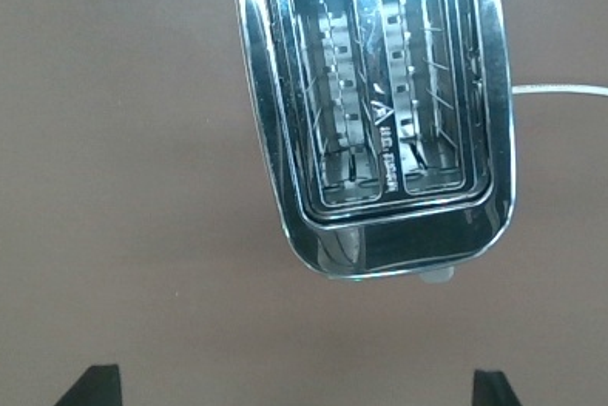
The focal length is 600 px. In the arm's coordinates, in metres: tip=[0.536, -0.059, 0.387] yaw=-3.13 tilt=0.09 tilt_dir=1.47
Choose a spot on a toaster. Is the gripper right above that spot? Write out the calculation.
Toaster: at (377, 64)
Where the gripper would land: (324, 193)
Gap right in the picture: about 0.033 m
Gap up in the picture: about 0.079 m
Picture right, in the arm's axes = (cos(yaw), sin(yaw)) = (cos(-3.13), sin(-3.13)) = (-1.000, -0.012)
Picture up, in the arm's axes = (-sin(yaw), cos(yaw)) = (0.012, -1.000)
Move = gap right * picture right + gap up * picture up = 0.033 * (-1.000, -0.012) + 0.079 * (0.012, -1.000) = (-0.032, -0.079) m
New position = tip + move = (0.536, -0.059) + (-0.032, -0.079) = (0.504, -0.138) m
Distance to move = sqrt((-0.032)^2 + (-0.079)^2) = 0.085 m
Lined up (within 0.02 m)? 0.085 >= 0.02, so no
